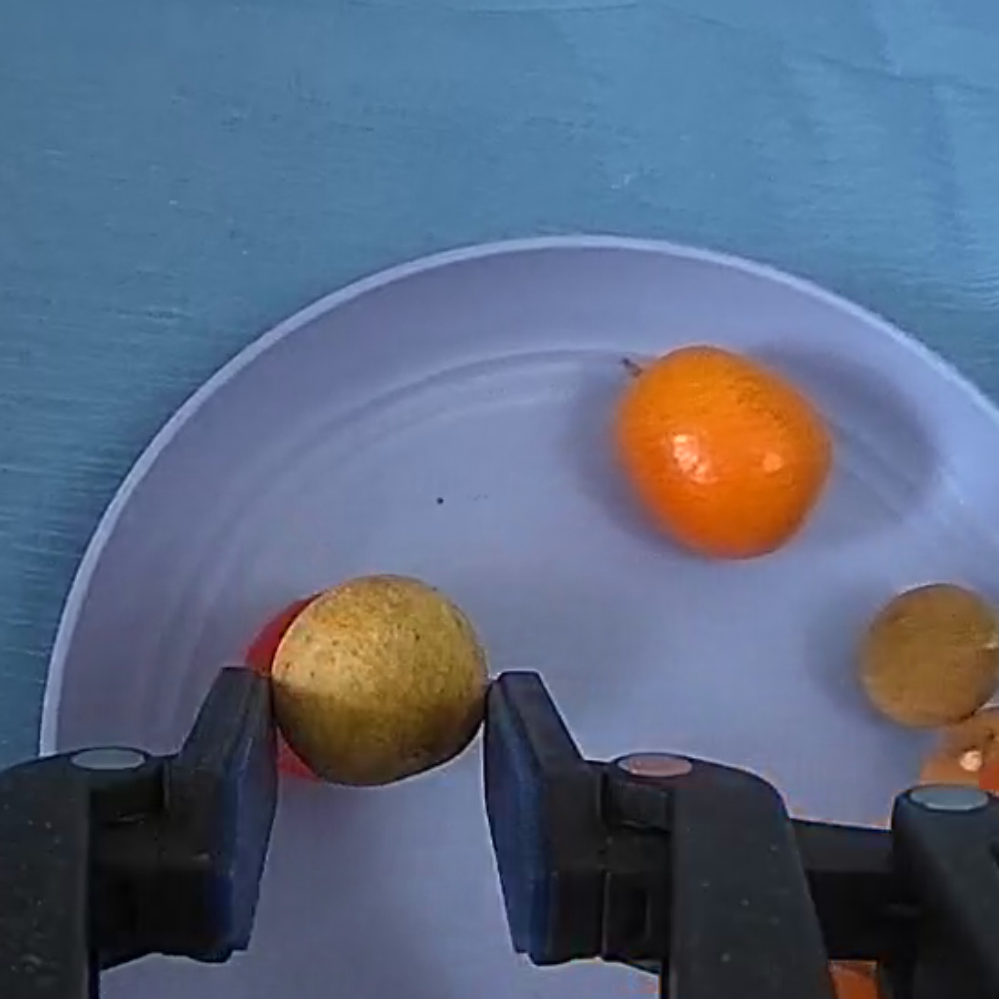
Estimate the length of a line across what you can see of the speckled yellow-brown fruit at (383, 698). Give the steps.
Real span ≈ 2.1 cm
Endpoints: (344, 582), (409, 775)
Span in the image = √((409 - 344)² + (775 - 582)²) = 204 px
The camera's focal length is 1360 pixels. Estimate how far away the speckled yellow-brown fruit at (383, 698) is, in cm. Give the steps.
Distance = focal length × real span / span in the image = 1360 × 2.1 / 204 = 14.0 cm
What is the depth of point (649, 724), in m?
0.225
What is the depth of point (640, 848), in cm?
10.0
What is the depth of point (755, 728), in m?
0.226
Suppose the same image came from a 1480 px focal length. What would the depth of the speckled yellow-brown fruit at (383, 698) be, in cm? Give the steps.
Distance = focal length × real span / span in the image = 1480 × 2.1 / 204 = 15.2 cm
